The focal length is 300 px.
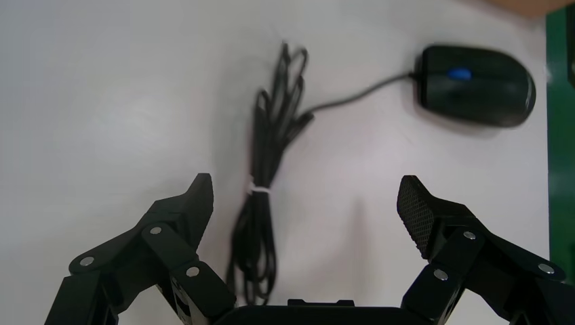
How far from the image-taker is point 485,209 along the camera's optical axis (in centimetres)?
23.2

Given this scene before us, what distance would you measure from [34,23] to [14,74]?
30 mm

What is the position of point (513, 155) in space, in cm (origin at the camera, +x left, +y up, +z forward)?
(-18.8, 0.9, 24.5)

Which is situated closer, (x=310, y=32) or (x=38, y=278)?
(x=38, y=278)

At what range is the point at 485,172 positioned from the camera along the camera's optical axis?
236mm

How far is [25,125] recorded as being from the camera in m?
0.15

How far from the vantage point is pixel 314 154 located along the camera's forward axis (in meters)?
0.20

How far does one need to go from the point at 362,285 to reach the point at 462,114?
14.7 cm

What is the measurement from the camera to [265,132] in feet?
0.61

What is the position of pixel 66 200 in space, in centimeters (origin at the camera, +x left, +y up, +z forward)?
(12.0, -1.9, 15.7)

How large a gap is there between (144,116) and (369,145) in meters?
0.15

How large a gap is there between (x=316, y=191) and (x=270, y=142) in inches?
1.74

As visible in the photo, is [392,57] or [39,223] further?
[392,57]

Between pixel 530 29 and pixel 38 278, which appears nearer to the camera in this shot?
pixel 38 278

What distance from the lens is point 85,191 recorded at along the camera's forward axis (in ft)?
0.53

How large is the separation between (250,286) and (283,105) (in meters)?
0.12

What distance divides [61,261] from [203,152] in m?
0.09

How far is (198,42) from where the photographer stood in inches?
7.16

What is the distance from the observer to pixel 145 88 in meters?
0.17

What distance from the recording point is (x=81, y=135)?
162 millimetres

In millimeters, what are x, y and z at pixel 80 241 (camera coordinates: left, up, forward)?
(112, -41, 158)
